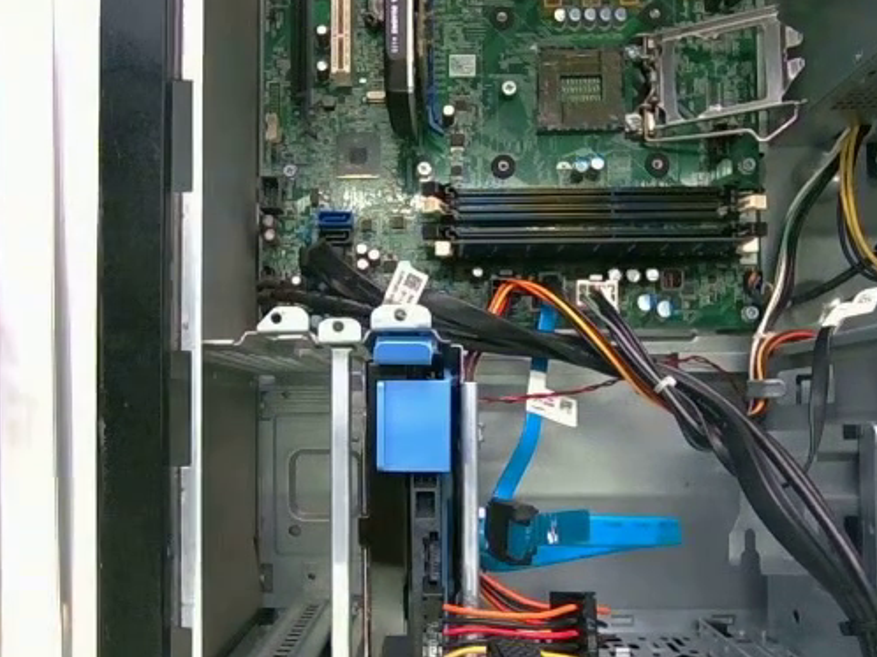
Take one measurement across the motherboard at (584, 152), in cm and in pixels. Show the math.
Real span ≈ 24.7 cm
Edges: (263, 152), (761, 152)
Span in the image = 761 - 263 = 498 px
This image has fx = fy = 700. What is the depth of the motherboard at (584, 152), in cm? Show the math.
Distance = focal length × real span / span in the image = 700 × 24.7 / 498 = 34.7 cm
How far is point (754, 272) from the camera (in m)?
0.335
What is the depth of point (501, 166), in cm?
34.6
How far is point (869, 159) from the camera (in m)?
0.349
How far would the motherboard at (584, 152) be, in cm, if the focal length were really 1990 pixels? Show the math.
Distance = focal length × real span / span in the image = 1990 × 24.7 / 498 = 98.7 cm
